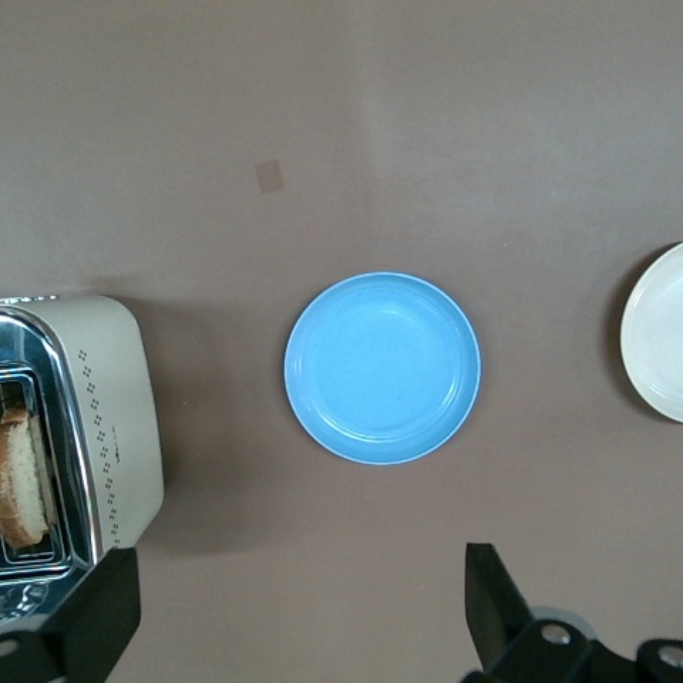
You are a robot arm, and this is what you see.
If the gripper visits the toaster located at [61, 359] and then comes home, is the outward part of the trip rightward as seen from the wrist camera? No.
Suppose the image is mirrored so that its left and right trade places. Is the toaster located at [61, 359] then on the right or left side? Right.
